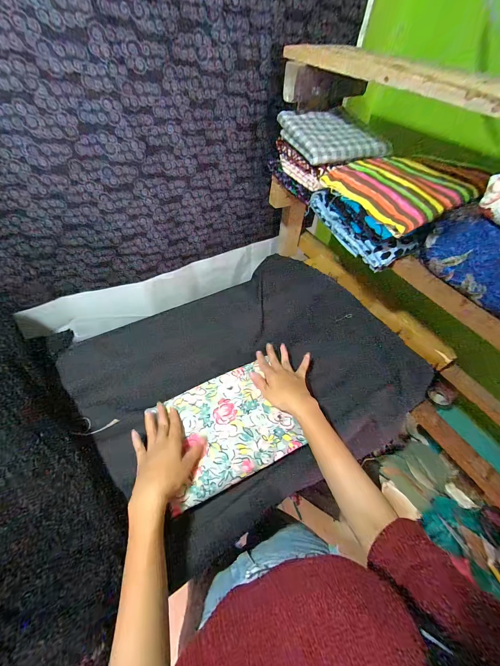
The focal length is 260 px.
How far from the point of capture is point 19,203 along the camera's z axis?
500 mm

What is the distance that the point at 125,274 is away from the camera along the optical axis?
0.702 m

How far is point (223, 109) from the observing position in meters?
0.554

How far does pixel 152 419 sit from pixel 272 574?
0.924 feet

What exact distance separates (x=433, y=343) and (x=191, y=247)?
0.672 meters

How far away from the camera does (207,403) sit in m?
0.476

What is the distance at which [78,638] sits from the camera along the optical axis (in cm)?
32.6

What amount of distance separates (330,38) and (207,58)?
11.33 inches

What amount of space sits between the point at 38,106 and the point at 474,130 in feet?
2.788

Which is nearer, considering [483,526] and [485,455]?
[483,526]

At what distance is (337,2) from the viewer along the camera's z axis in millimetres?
521

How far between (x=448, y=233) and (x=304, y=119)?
1.239 feet

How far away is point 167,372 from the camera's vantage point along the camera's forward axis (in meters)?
0.594

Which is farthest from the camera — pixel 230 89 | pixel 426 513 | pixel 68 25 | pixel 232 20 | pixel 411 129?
pixel 411 129

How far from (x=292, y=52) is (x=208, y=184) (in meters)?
0.292

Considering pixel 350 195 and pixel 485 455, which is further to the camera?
pixel 485 455

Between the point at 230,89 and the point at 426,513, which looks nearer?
the point at 230,89

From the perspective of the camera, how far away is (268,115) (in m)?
0.602

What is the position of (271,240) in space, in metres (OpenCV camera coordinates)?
(0.071, -0.317, 0.880)

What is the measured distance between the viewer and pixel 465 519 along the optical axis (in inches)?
23.13

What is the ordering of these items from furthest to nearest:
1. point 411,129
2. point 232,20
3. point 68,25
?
1. point 411,129
2. point 232,20
3. point 68,25

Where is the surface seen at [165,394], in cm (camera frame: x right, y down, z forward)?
(-18.7, 13.5, 56.3)

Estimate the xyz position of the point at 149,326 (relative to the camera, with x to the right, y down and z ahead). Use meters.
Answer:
(-0.243, -0.017, 0.612)
